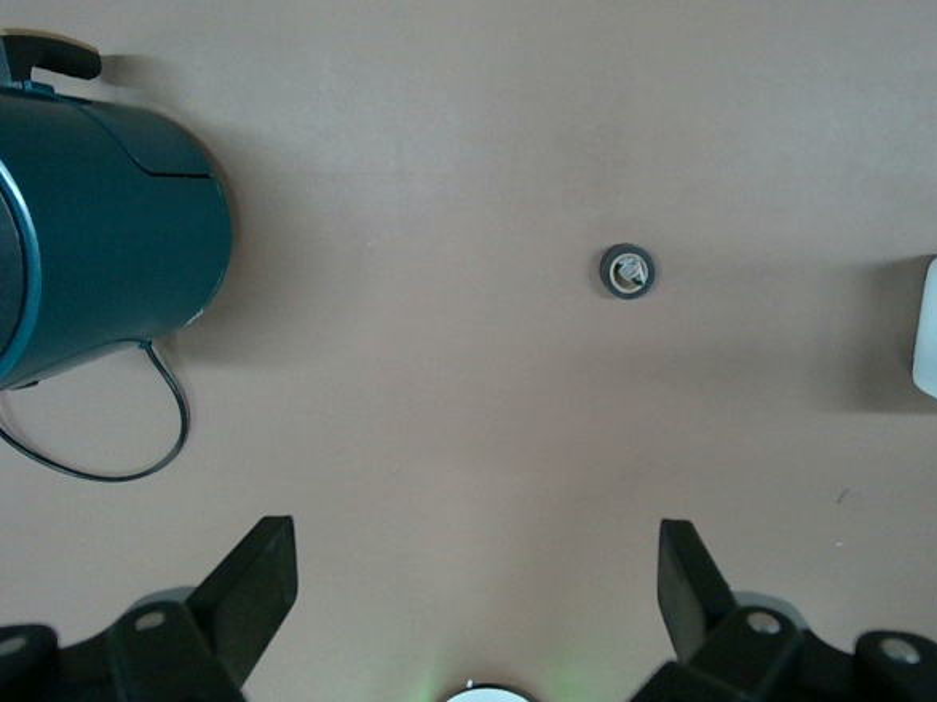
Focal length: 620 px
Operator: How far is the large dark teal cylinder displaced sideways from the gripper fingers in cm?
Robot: 28.3 cm to the left
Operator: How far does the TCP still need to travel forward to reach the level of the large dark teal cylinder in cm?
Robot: 29.5 cm
